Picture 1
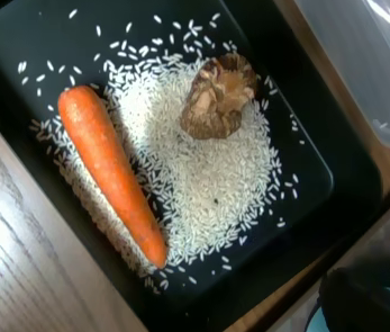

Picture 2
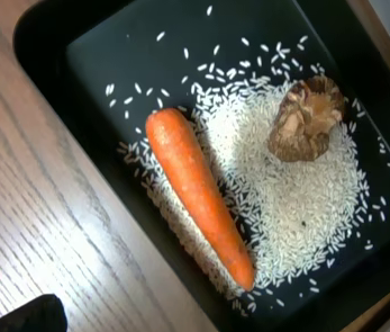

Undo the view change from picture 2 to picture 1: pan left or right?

left

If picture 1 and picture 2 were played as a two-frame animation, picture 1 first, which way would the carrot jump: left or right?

right

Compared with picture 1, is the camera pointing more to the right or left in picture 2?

left

